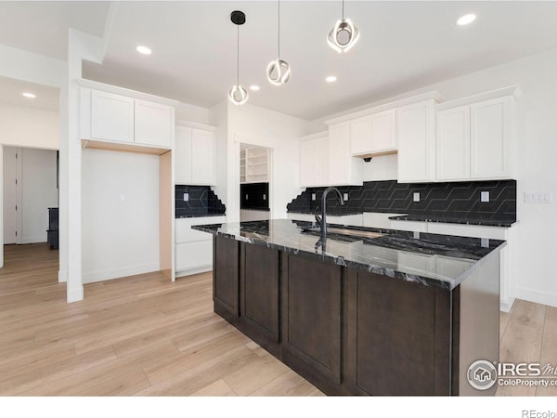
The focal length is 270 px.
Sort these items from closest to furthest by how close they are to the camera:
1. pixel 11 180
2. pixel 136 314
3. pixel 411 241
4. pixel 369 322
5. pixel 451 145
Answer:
pixel 369 322, pixel 411 241, pixel 136 314, pixel 451 145, pixel 11 180

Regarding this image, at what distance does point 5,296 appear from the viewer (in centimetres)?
330

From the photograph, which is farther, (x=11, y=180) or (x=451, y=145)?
(x=11, y=180)

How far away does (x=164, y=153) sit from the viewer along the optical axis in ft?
13.8

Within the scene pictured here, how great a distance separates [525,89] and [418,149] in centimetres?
127

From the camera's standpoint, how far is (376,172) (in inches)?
183

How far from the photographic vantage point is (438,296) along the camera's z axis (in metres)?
1.12

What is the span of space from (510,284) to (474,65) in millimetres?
2672

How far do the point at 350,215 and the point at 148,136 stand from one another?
3.27 m

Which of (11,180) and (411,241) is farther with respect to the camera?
(11,180)

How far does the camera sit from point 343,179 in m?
4.67

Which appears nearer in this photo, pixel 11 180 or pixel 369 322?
pixel 369 322

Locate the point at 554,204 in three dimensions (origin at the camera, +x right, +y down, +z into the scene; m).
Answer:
(3.05, -0.05, 2.97)

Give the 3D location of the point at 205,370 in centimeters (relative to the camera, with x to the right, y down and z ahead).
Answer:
(-50, 111, 190)

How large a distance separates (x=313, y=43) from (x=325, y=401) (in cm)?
316

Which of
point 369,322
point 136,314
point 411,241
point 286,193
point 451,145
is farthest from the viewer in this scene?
point 286,193

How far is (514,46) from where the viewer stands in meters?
2.92

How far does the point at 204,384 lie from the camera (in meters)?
1.75

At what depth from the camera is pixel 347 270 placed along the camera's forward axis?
1.48 metres

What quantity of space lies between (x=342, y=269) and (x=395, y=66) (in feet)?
9.98

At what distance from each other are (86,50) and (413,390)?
447 centimetres

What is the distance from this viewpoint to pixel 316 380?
5.54 feet

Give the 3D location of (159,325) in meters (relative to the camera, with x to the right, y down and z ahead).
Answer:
(-1.11, 1.08, 2.58)
